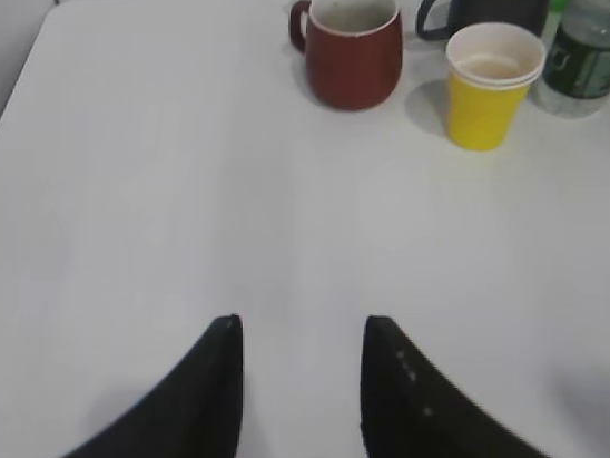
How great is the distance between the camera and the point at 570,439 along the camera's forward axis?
324 millimetres

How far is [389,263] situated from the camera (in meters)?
0.401

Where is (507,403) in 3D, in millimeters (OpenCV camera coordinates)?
(120, 104, 337)

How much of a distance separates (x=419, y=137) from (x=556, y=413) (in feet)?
0.789

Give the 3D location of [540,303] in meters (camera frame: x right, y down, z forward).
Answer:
(0.157, 0.050, 0.375)

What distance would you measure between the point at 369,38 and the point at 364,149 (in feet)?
0.298

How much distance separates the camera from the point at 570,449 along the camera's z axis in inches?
12.62

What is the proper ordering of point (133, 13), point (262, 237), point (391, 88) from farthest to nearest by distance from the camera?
point (133, 13), point (391, 88), point (262, 237)

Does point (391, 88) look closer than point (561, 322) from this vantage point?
No

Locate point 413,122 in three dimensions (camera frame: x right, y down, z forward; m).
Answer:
(0.096, -0.095, 0.487)

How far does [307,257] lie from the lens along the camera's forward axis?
408 millimetres

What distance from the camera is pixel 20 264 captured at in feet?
1.372

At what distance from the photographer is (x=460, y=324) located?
36.9 centimetres

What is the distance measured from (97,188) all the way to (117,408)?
194mm

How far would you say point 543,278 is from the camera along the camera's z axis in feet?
1.269

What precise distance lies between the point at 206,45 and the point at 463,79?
0.290 m

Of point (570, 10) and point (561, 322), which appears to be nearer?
point (561, 322)

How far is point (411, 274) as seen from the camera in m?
0.394

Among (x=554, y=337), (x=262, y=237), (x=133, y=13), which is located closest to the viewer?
(x=554, y=337)

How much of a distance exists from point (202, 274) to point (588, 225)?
28.5 centimetres

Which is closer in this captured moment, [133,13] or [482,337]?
[482,337]

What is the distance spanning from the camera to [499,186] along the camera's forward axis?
1.436ft

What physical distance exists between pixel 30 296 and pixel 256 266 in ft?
0.548
